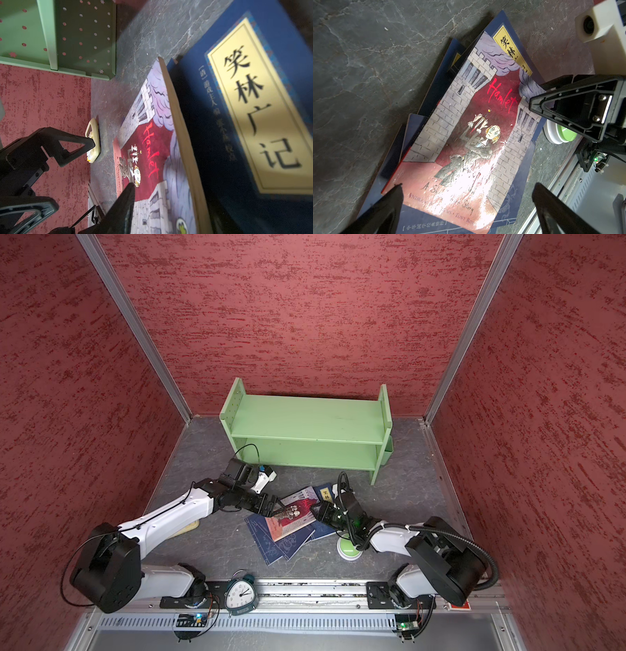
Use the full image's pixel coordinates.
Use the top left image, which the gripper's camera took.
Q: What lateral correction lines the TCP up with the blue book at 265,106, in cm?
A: right: 5.5
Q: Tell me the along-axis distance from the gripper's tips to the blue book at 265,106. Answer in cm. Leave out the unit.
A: 0.6
